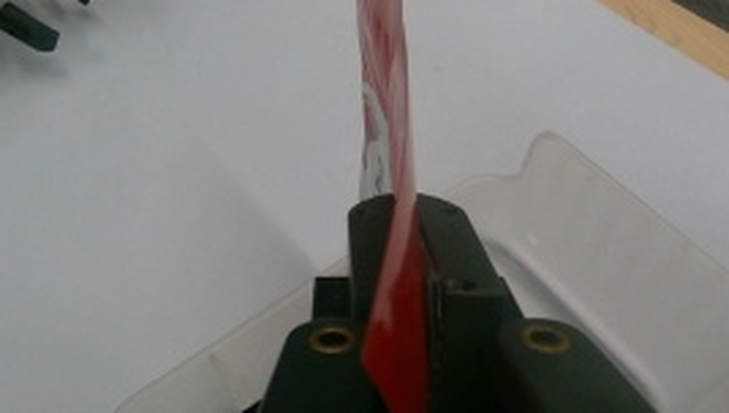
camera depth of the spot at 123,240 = 35.9 cm
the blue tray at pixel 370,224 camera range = can't see any blue tray
